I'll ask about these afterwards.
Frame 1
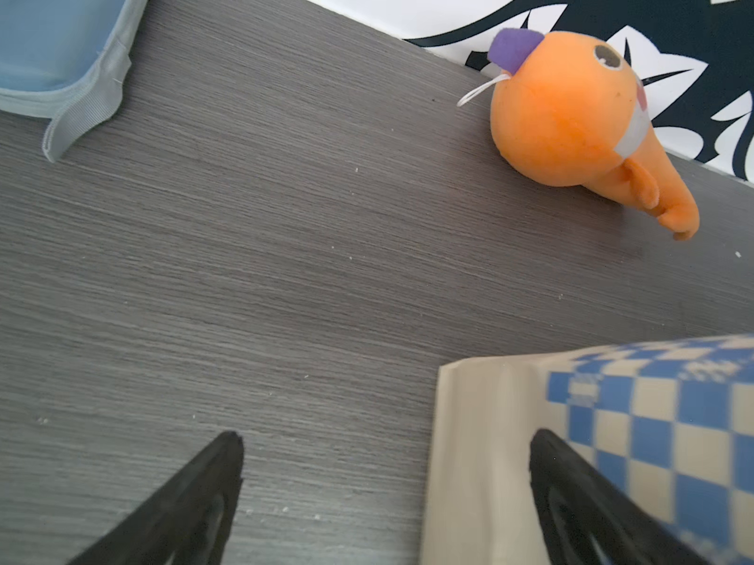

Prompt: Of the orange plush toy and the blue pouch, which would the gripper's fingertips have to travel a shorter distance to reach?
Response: the orange plush toy

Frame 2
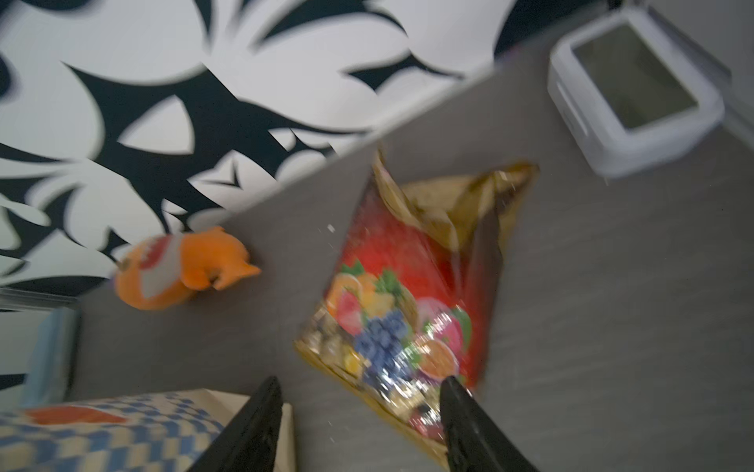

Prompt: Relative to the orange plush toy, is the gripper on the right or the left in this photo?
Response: right

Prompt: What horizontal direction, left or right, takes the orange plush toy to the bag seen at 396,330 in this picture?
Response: right

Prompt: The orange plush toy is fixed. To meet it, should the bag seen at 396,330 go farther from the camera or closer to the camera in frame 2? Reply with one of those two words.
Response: farther

